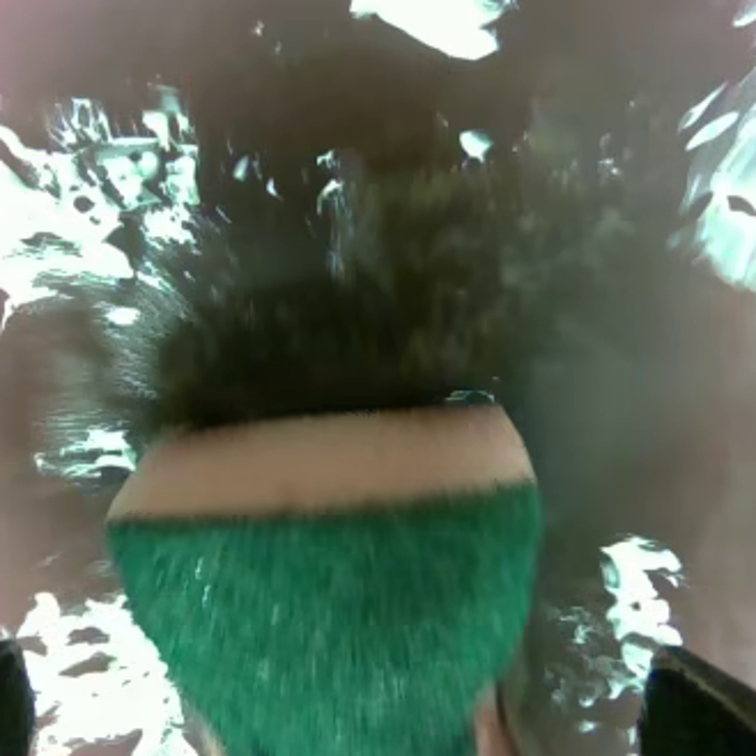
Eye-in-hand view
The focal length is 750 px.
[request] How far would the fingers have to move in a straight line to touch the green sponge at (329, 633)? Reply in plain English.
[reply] The green sponge at (329, 633) is located 12 mm from the end effector's fingertips.
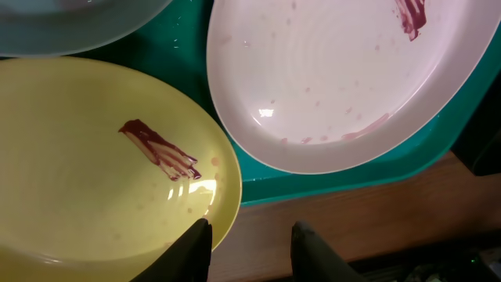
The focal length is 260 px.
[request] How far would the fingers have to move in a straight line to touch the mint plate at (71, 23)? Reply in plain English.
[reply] The mint plate at (71, 23) is located 125 mm from the end effector's fingertips.
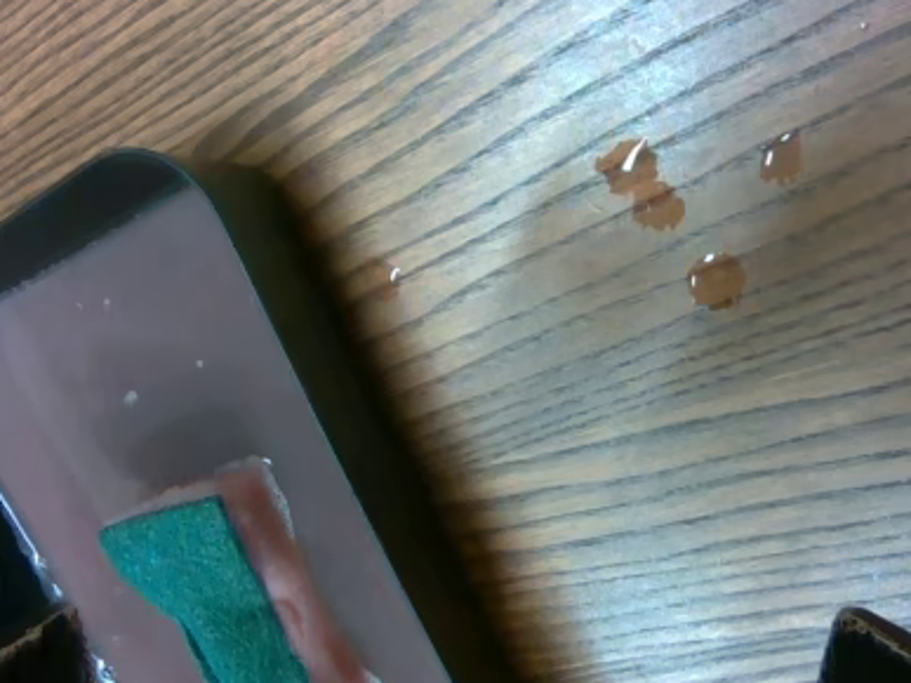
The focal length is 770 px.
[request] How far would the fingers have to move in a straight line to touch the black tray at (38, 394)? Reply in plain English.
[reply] The black tray at (38, 394) is located 225 mm from the end effector's fingertips.
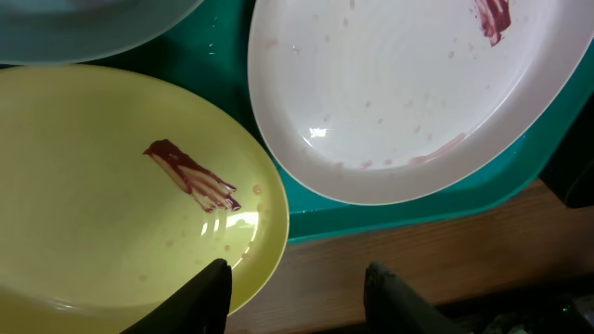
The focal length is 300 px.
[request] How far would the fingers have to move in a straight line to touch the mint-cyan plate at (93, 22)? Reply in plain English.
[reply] The mint-cyan plate at (93, 22) is located 124 mm from the end effector's fingertips.
